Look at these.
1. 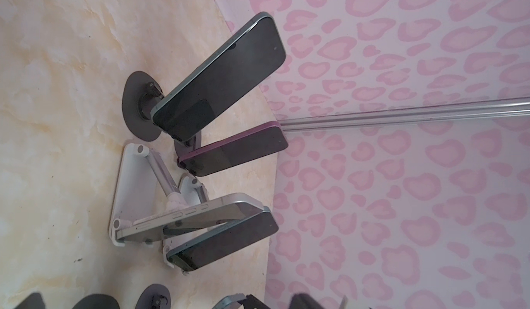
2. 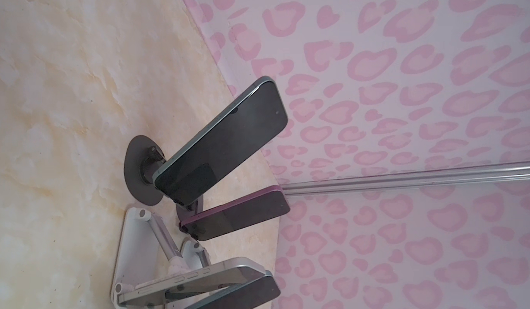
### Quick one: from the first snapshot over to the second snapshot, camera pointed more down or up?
Up.

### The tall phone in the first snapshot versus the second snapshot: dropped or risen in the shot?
Risen.

